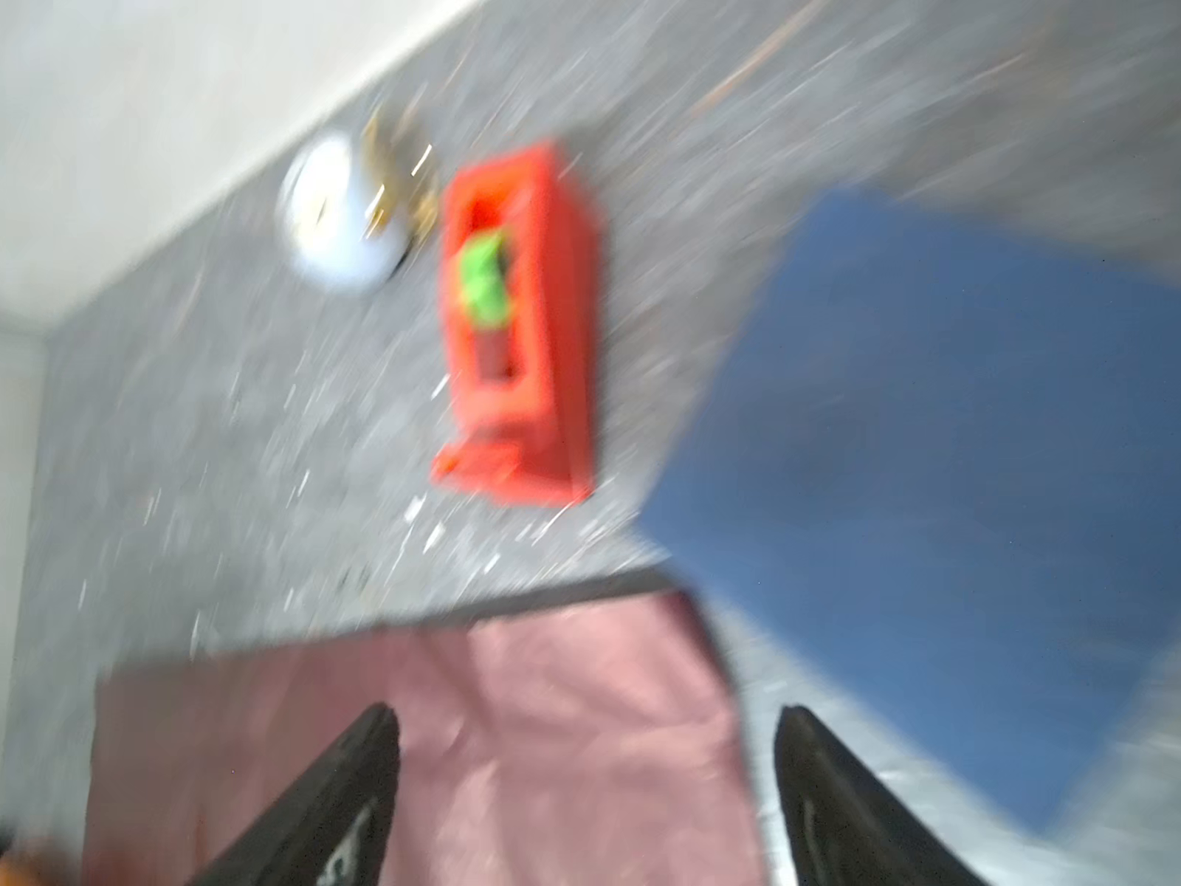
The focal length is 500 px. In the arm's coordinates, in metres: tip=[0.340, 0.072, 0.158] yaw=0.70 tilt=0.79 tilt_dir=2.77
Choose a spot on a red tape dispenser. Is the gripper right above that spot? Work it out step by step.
Red tape dispenser: at (519, 229)
Where the gripper would land: (727, 625)
Error right in the image ≈ -0.071 m
Error up in the image ≈ 0.166 m
Image right, in the arm's axes = (cos(yaw), sin(yaw)) = (cos(0.70), sin(0.70)) = (0.765, 0.644)
Image up, in the arm's axes = (-sin(yaw), cos(yaw)) = (-0.644, 0.765)
Move = error right × image right + error up × image up = -0.071 × (0.765, 0.644) + 0.166 × (-0.644, 0.765) = (-0.161, 0.081) m
Target = tip + move = (0.340, 0.072) + (-0.161, 0.081) = (0.179, 0.153) m
Distance to move = √((-0.161)² + 0.081²) = 0.180 m
Lined up (within 0.02 m)? 0.180 ≥ 0.02, so no
